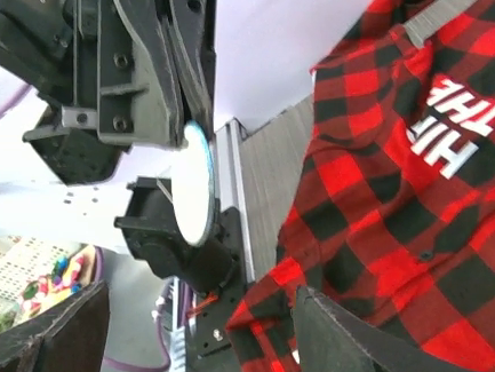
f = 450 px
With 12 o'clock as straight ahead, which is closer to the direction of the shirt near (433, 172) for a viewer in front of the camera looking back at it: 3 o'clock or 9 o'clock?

9 o'clock

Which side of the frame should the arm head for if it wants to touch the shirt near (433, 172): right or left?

right

